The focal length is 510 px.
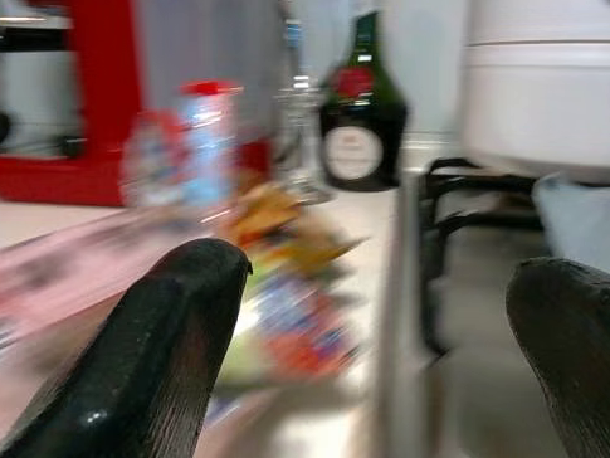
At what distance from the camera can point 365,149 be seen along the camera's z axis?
1.591 feet

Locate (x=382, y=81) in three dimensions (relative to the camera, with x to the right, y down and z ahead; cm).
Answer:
(7.5, -14.2, 48.0)

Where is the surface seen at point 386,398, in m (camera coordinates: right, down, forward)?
(0.027, 0.055, 0.163)

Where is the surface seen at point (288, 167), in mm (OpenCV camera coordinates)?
(-17, -65, 537)

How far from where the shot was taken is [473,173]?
0.40 metres

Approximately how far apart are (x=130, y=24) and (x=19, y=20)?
13.6 centimetres

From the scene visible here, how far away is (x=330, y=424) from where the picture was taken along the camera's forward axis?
0.520 feet

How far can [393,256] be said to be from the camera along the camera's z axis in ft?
1.06

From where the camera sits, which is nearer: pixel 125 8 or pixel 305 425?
pixel 305 425

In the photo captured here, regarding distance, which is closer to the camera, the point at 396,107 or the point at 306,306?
the point at 306,306

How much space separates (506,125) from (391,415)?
0.27m

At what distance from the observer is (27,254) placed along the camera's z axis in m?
0.13

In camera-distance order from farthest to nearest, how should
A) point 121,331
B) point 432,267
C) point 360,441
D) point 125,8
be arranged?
point 125,8 > point 432,267 > point 360,441 > point 121,331

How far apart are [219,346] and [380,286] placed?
0.650ft

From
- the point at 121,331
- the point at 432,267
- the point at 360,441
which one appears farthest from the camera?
the point at 432,267

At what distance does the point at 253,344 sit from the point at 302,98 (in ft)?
1.18

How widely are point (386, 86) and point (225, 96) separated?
324 millimetres

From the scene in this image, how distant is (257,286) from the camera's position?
16.0 centimetres

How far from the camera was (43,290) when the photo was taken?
0.13 m

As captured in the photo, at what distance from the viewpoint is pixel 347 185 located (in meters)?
0.50

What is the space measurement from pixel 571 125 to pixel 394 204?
0.17 meters

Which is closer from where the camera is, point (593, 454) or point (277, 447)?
point (593, 454)

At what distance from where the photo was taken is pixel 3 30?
0.47m
